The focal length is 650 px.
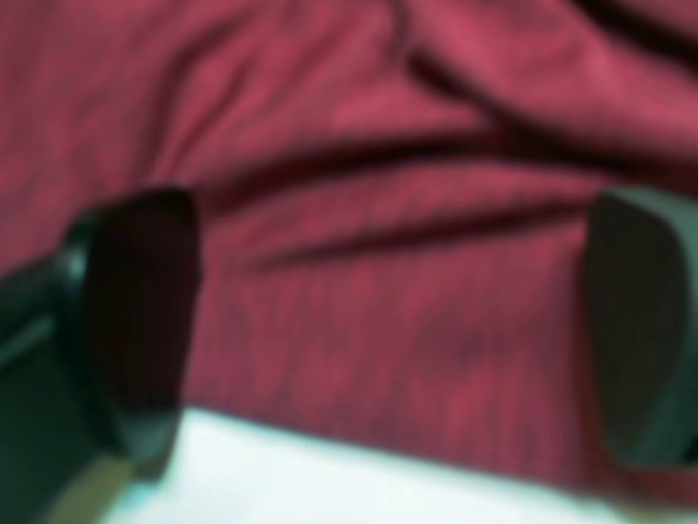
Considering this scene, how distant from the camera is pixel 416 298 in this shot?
10.2 centimetres

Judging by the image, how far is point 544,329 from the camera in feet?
0.329

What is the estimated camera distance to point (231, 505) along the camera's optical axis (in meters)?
0.108

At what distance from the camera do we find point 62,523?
10.6 centimetres

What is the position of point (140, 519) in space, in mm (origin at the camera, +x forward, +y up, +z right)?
(107, -42, -33)

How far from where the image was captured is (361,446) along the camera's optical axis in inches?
4.23

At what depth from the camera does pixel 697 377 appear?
0.071 metres

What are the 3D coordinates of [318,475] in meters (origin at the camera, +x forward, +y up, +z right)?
(0.109, -0.036, -0.005)

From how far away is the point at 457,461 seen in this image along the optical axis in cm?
10.8

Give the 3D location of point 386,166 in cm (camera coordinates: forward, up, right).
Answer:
(10.6, 1.5, 0.6)

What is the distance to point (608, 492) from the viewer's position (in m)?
0.109

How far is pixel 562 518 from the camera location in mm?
108
